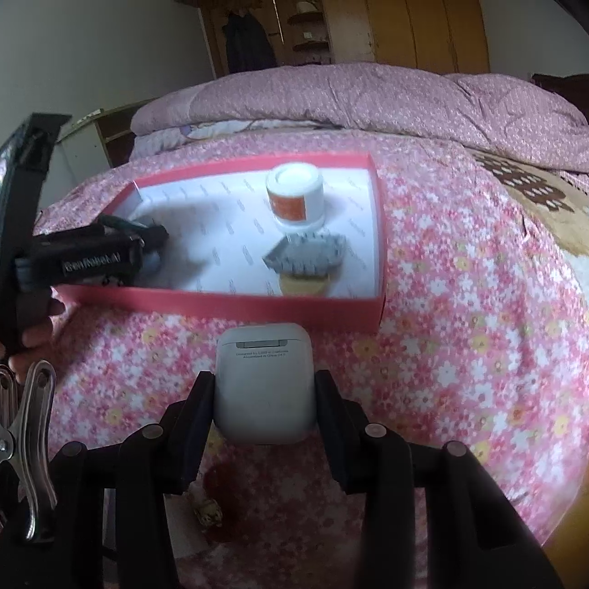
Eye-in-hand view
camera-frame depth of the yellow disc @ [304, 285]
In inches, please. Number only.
6.6
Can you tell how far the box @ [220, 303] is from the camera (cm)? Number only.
15.8
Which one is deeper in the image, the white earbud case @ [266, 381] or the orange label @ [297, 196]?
orange label
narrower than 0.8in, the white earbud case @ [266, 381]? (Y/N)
N.
